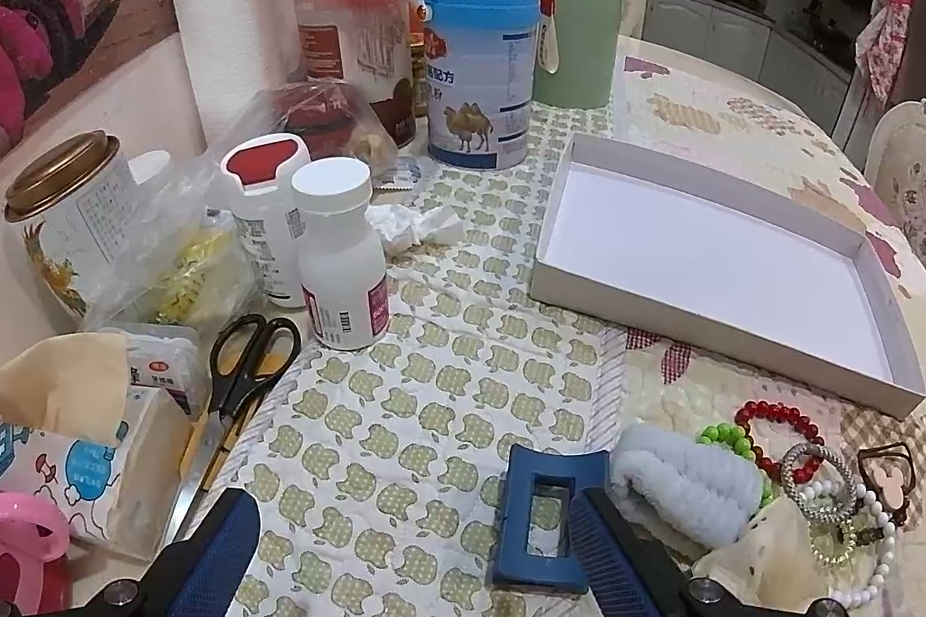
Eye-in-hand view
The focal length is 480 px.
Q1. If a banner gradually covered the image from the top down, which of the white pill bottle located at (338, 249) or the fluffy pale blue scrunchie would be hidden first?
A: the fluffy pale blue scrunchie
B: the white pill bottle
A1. B

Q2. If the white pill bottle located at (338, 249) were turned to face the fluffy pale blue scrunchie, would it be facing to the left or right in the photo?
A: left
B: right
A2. B

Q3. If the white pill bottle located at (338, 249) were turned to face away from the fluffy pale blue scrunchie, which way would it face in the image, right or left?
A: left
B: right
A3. A

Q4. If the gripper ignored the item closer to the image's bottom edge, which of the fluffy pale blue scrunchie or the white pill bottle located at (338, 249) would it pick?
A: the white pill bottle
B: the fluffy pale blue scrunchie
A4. A

